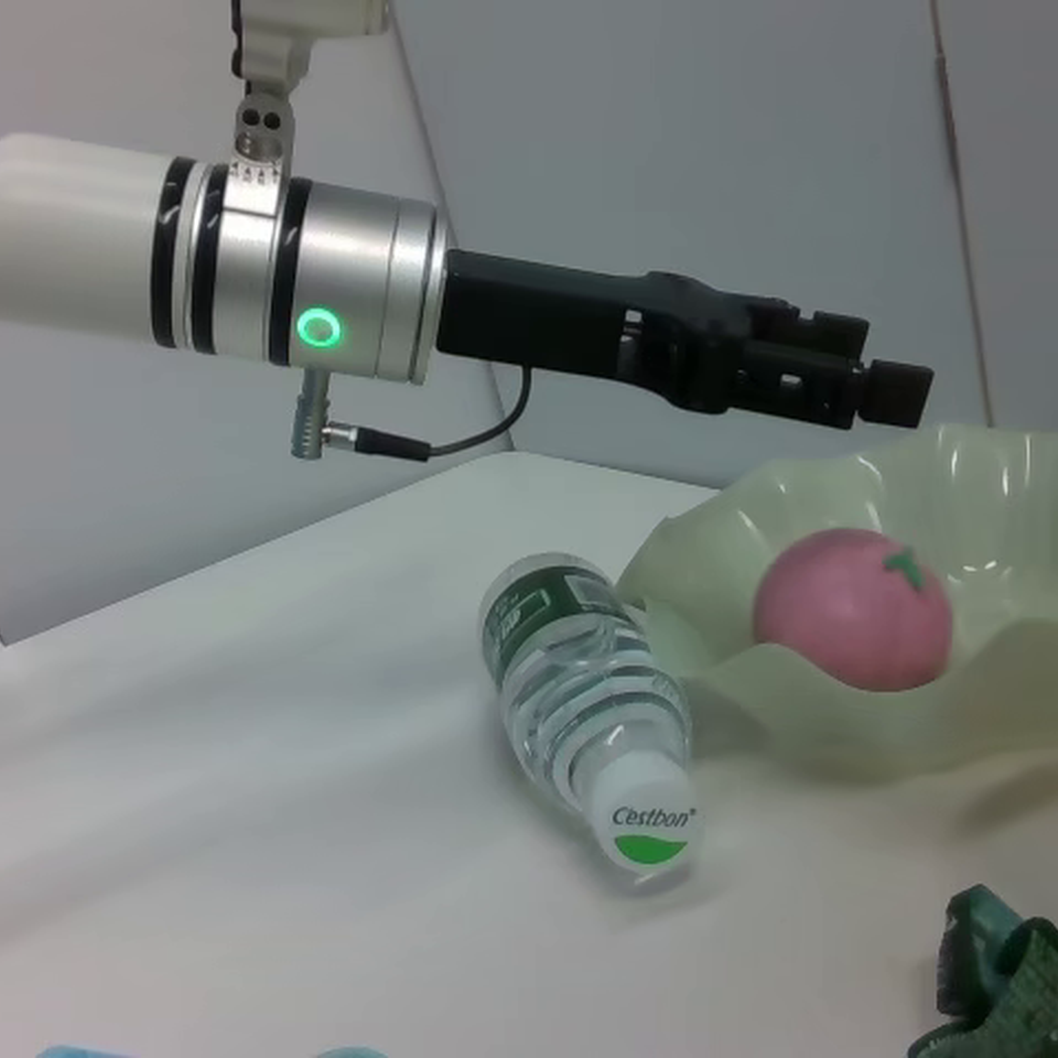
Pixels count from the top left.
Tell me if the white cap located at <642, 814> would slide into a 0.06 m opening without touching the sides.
yes
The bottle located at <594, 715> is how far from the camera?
0.409 m
